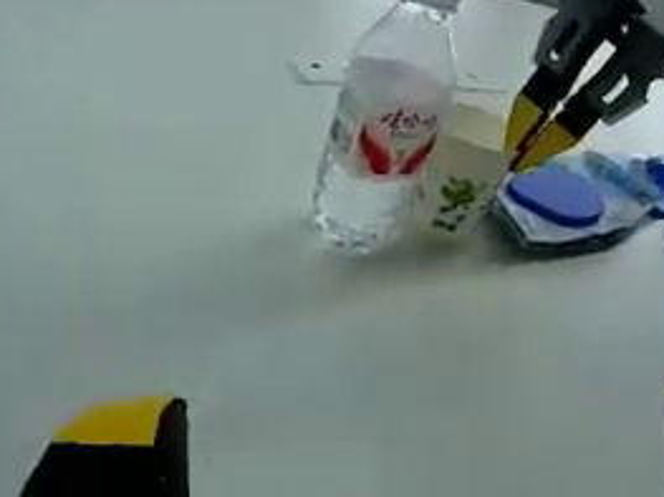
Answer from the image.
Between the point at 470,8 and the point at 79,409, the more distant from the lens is the point at 470,8.
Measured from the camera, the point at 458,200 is 332 millimetres away.
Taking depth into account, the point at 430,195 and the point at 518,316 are 97 millimetres apart.
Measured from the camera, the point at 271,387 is 247 millimetres away.
